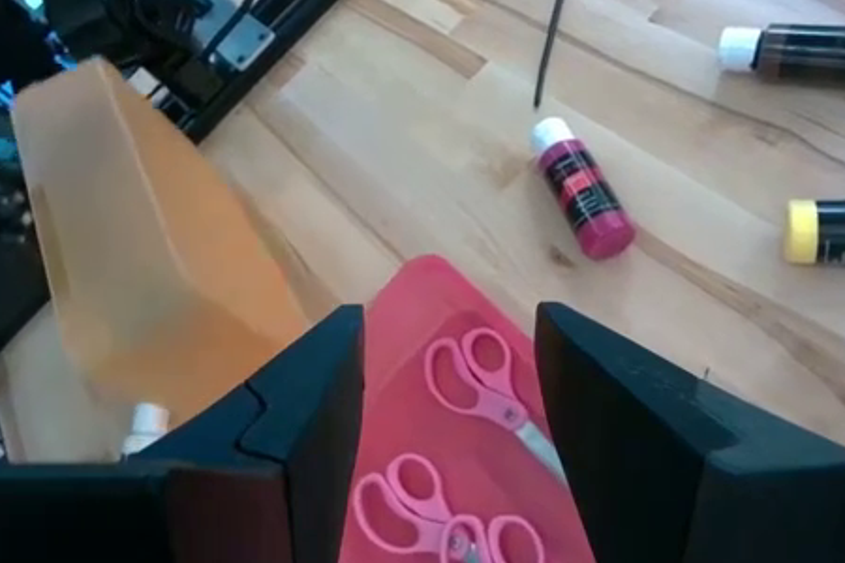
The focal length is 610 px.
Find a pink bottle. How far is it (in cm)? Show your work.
Pixel: (605, 233)
Endpoints: (557, 199), (602, 175)
Apparent size = √((602 - 557)² + (199 - 175)²) = 51 px
Actual size ≈ 3.1 cm
Depth = focal length × actual size / apparent size = 610 × 3.1 / 51 = 37.1 cm
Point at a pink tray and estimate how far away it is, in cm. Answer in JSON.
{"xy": [430, 304], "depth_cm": 39.4}
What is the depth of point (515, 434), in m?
0.359
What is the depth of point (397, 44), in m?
0.554
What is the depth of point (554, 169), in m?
0.393
